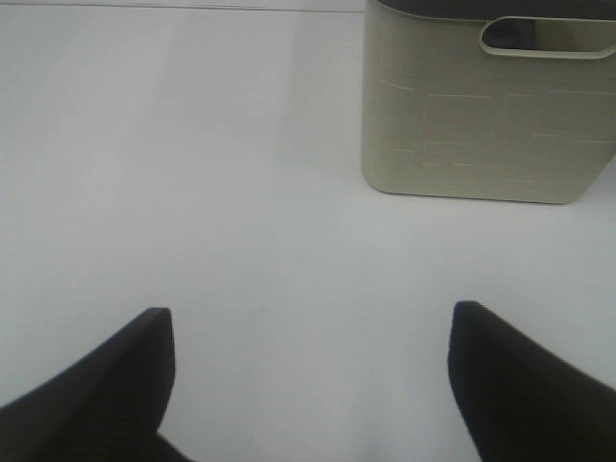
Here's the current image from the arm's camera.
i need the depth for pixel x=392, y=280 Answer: 42 centimetres
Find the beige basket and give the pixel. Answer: x=480, y=124
